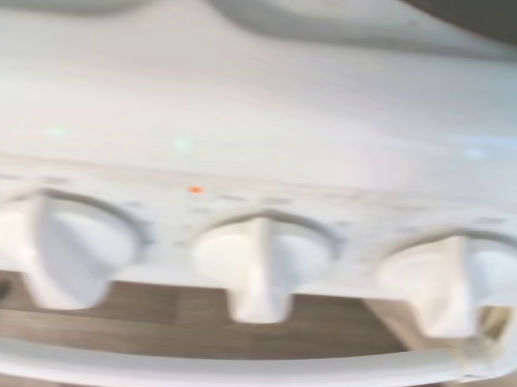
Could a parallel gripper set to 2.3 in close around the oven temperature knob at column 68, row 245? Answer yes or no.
yes

